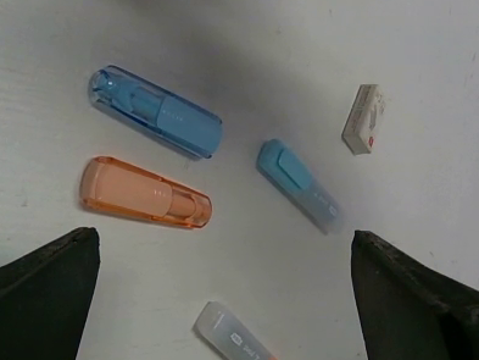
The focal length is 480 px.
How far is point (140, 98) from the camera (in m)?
0.245
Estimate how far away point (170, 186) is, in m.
0.267
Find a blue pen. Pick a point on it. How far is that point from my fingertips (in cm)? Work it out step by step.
Where the fingertips would meet: pixel (222, 240), depth ≈ 14.9 cm
Blue pen: pixel (122, 93), depth ≈ 23.8 cm
Forward = object depth - fingertip depth = 23.8 - 14.9 = 8.9 cm
Right of the fingertips ≈ -5.3 cm
Down from the fingertips ≈ -6.3 cm
Straight-line distance = √(forward² + right² + down²) = √(8.9² + (-5.3)² + (-6.3)²) = 12.1 cm
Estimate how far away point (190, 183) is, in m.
0.291
